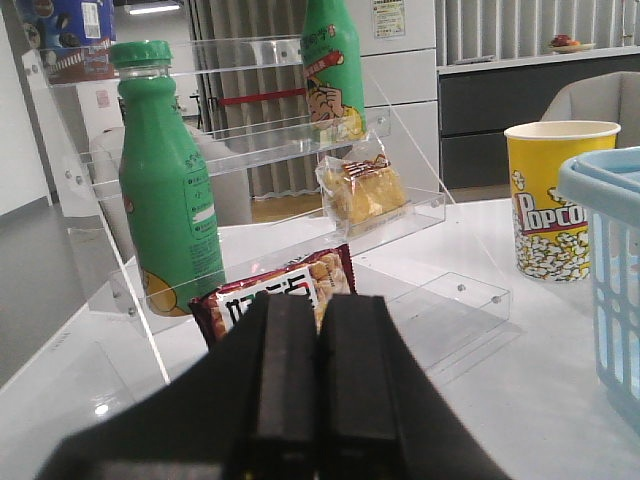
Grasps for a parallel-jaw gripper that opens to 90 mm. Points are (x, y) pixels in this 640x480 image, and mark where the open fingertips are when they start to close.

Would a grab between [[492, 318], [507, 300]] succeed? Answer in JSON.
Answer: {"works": true}

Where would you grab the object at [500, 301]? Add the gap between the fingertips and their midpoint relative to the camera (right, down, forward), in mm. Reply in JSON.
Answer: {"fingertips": [[483, 317], [515, 301]], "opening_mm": 52, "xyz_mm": [193, 99, 531]}

